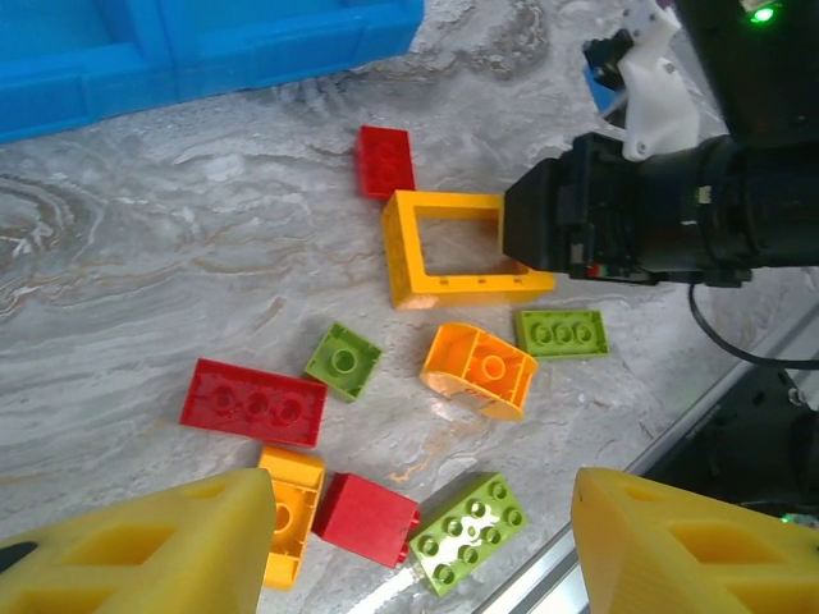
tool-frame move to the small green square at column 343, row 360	Left by 0.042 m, down by 0.069 m and forward by 0.161 m.
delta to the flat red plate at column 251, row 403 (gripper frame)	Left by 0.083 m, down by 0.075 m and forward by 0.130 m.
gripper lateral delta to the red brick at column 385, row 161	Left by 0.022 m.
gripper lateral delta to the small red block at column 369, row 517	Left by 0.024 m.
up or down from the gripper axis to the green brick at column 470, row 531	Down.
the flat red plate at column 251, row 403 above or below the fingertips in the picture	Above.
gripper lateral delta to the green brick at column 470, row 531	Right by 0.026 m.
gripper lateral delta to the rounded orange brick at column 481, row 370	Right by 0.032 m.
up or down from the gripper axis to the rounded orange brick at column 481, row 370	Down.
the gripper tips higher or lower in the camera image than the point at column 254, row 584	Higher.
